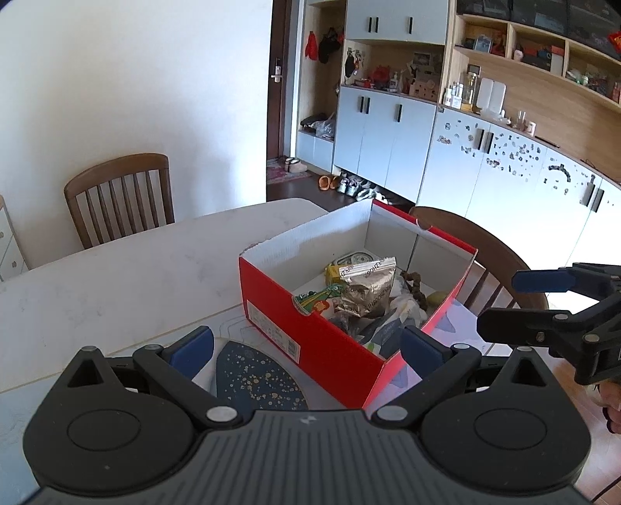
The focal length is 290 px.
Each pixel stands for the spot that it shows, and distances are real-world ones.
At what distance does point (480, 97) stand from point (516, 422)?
7.588ft

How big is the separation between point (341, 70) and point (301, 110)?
0.781 meters

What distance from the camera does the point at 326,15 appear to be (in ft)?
7.566

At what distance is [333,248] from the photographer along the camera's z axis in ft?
1.586

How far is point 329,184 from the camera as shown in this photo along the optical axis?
271.6 cm

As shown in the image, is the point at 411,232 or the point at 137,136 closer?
the point at 411,232

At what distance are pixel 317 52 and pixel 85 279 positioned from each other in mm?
3106

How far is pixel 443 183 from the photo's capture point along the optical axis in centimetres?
187.9

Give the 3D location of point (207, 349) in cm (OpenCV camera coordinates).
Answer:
(-4.8, 4.3, 12.9)

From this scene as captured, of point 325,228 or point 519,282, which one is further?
point 325,228

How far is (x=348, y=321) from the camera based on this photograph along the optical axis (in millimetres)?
351

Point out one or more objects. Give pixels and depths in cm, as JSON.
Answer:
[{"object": "table", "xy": [117, 280], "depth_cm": 43.5}, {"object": "red box", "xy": [311, 334], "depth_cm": 29.1}]

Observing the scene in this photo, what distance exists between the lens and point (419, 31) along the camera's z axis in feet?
4.900

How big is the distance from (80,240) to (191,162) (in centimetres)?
60.0

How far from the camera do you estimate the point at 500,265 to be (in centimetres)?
57.0

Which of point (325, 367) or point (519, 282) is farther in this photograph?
point (325, 367)

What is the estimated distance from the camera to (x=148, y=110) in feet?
3.065

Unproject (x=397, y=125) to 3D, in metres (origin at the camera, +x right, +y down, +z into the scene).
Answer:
(0.697, -1.036, 2.015)
